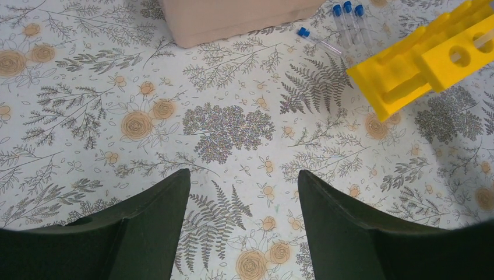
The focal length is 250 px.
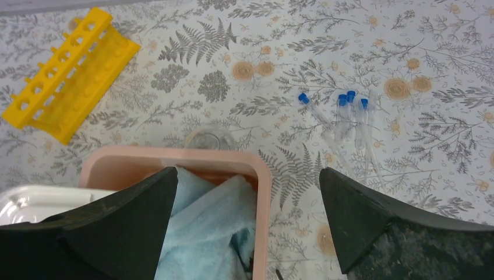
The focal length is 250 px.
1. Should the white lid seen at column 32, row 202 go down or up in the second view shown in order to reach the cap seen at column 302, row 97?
Up
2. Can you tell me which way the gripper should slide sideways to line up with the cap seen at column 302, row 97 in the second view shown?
Right
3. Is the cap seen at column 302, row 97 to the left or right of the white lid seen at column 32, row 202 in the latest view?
Right
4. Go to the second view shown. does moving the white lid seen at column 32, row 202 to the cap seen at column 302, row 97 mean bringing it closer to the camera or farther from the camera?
Farther
